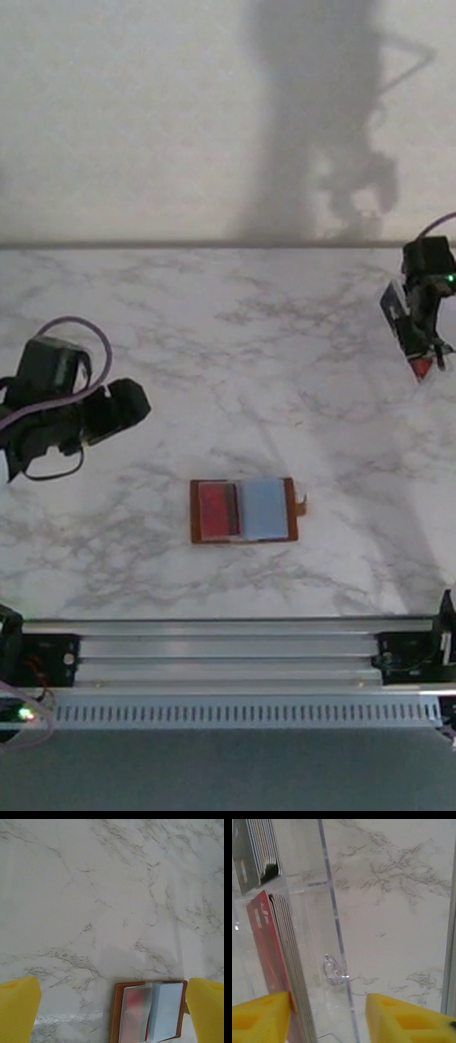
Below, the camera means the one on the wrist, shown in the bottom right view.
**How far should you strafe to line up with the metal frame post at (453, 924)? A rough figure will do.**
Right: 0.17 m

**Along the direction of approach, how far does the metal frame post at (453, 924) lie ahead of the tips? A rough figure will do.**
0.18 m

